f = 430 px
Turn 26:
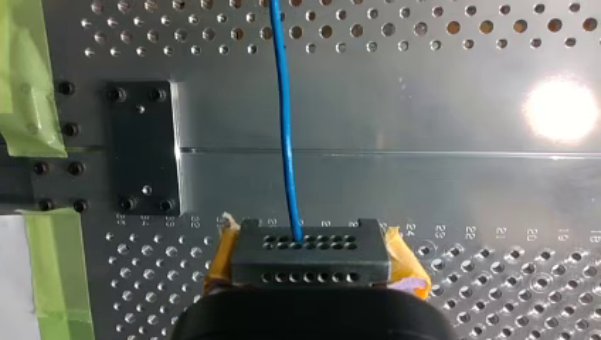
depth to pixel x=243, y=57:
29.2 cm
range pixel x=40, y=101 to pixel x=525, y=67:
33.7 cm
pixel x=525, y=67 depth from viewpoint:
26.9 cm
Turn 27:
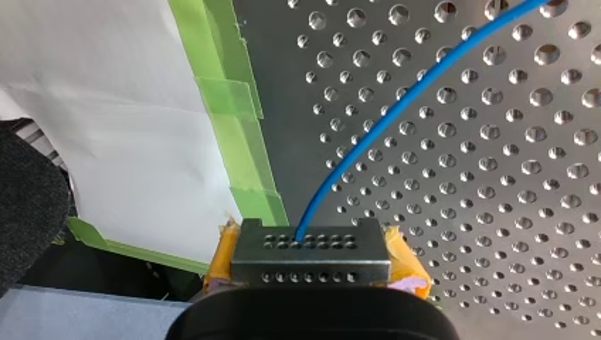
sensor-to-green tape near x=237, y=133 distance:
28.7 cm
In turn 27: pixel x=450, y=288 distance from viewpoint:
30.4 cm
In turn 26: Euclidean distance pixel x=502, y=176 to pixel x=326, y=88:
13.1 cm
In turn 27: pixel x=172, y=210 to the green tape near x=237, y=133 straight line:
14.6 cm
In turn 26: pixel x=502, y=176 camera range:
28.5 cm
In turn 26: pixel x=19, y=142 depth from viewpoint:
32.9 cm
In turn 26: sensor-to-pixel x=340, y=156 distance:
29.8 cm
